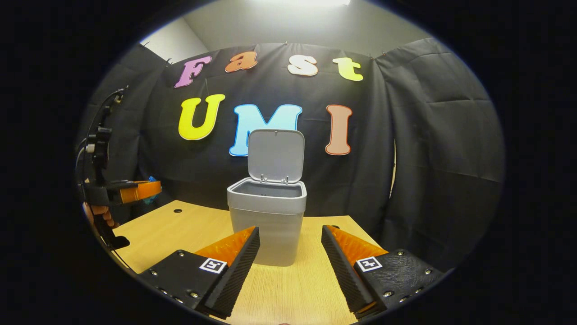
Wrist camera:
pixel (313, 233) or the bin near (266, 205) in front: the bin near (266, 205)
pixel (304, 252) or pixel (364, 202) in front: pixel (304, 252)
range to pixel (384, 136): 0.70 m
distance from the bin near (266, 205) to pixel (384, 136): 0.79 m
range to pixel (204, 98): 0.65 m
